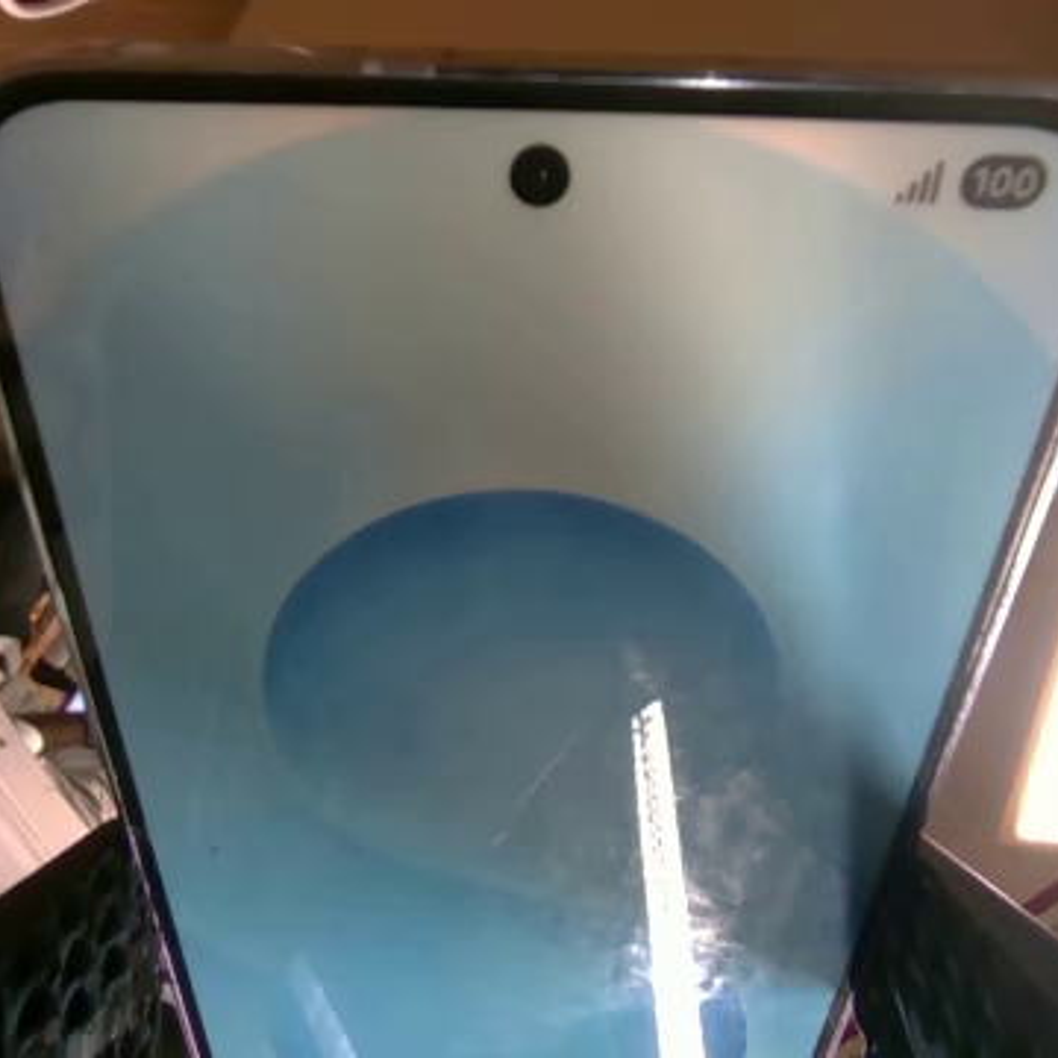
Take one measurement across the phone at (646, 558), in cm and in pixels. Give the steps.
Real span ≈ 6.9 cm
Edge pixels: (48, 558), (1021, 558)
Span in the image = 1021 - 48 = 973 px
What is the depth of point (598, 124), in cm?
5.3
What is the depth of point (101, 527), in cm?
6.7
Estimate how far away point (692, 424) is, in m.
0.062
